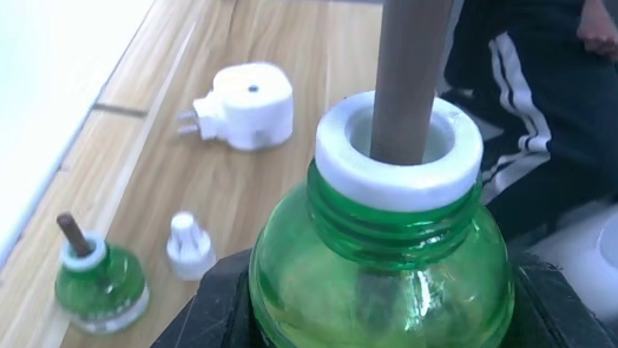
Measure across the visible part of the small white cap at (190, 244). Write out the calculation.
Actual size ≈ 2.6 cm
Endpoints: (167, 254), (211, 237)
Size in the image = √((211 - 167)² + (254 - 237)²) = 47 px
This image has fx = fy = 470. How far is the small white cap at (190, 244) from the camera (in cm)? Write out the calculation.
Depth = focal length · actual size / size in the image = 470 · 2.6 / 47 = 26.0 cm
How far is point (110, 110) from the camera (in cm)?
37.4
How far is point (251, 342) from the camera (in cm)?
7.3
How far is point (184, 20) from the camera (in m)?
0.482
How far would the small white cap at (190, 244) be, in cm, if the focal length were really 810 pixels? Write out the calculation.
Depth = focal length · actual size / size in the image = 810 · 2.6 / 47 = 44.8 cm
